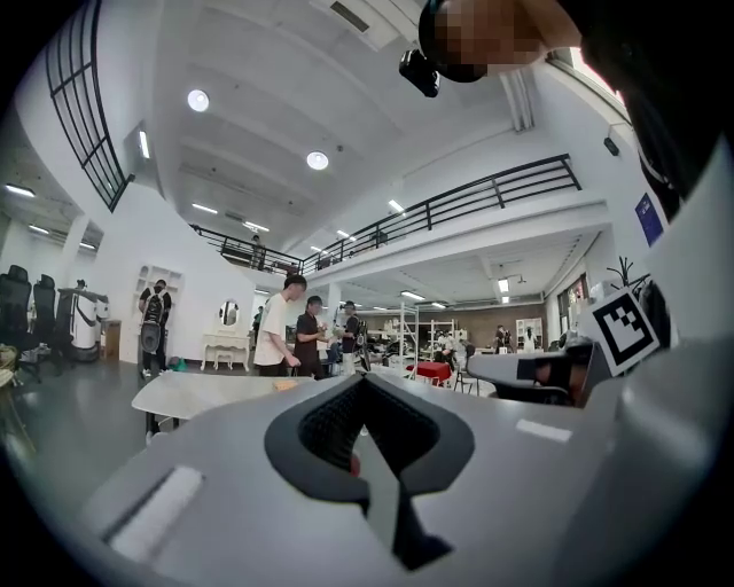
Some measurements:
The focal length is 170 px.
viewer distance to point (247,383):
40 inches.
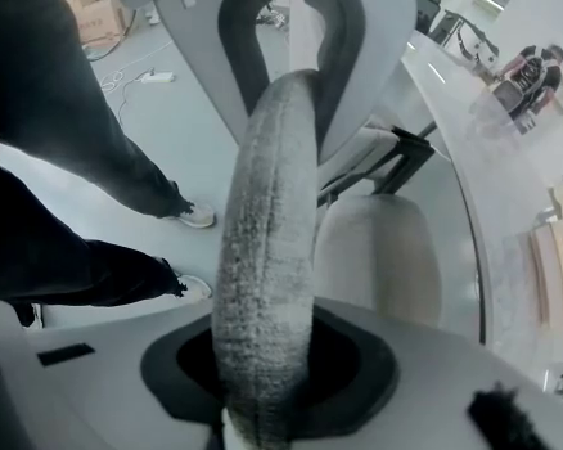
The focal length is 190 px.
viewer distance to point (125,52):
40 inches.
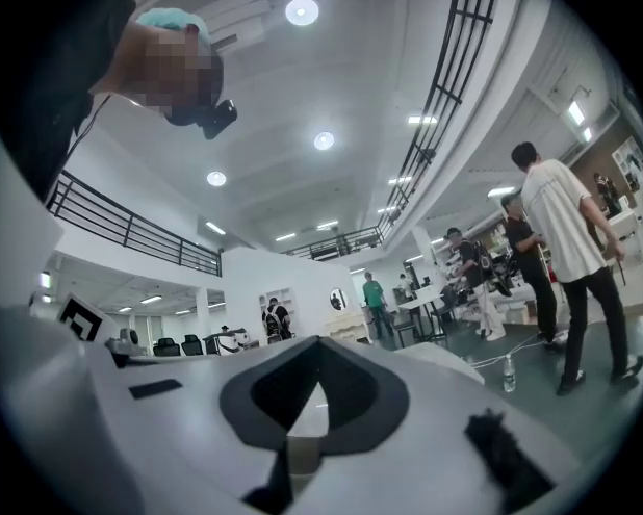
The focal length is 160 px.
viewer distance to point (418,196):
108 inches.
